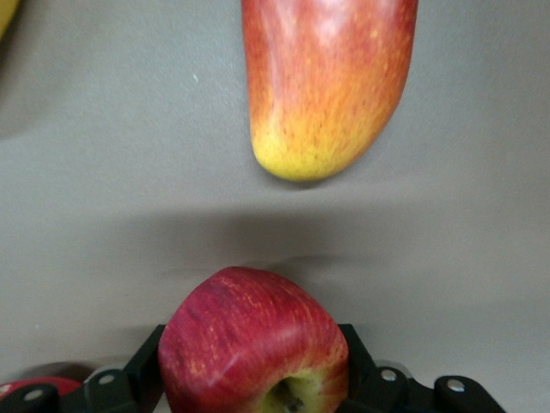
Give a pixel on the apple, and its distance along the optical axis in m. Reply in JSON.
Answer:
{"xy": [255, 342], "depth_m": 0.115}

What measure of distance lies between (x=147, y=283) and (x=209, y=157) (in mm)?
71

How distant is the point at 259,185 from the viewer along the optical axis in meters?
0.161

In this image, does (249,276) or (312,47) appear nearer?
(312,47)

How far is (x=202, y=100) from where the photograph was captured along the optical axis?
0.507 feet

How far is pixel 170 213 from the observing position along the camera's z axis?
162mm

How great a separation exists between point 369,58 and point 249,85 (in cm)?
4.5

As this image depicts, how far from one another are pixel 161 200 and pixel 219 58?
0.237 ft

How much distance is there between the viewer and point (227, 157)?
159 mm

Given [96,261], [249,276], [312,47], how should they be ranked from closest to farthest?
[312,47]
[249,276]
[96,261]

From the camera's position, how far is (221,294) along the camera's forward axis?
13.2cm

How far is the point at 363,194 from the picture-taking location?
163 mm

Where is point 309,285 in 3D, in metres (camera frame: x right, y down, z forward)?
(0.016, 0.038, 0.170)

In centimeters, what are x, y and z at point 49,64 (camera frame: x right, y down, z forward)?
(-10.4, -6.7, 15.0)

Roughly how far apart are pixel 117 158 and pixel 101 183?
14 millimetres

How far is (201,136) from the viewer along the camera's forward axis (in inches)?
6.18

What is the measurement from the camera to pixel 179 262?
16.6cm

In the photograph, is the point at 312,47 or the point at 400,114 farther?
the point at 400,114
